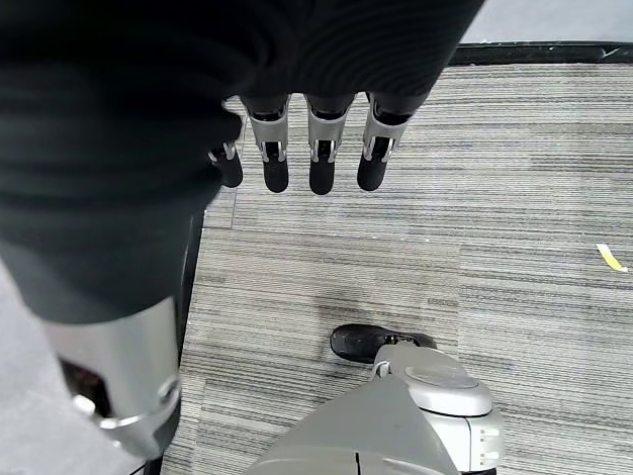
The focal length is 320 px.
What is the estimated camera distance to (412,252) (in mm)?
661

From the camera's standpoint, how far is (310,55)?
0.253ft

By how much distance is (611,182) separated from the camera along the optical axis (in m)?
0.638

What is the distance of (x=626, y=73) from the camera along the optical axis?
681 millimetres

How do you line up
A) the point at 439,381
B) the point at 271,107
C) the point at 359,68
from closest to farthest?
1. the point at 359,68
2. the point at 271,107
3. the point at 439,381

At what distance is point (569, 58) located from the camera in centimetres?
68.2

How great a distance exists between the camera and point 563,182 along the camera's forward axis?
2.139 feet

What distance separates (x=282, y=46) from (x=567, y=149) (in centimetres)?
79.5

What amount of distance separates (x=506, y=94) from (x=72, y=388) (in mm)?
860

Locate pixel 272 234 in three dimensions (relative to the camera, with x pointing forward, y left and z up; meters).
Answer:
(0.710, 0.100, 0.005)

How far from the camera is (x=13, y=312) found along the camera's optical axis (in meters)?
0.350

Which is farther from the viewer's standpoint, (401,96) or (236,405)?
(236,405)

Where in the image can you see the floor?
(522, 196)

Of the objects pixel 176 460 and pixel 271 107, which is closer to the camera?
pixel 271 107

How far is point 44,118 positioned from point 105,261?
2.5cm

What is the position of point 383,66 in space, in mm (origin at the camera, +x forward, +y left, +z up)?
(85, -17, 44)

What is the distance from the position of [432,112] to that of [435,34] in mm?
725

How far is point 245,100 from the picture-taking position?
119mm
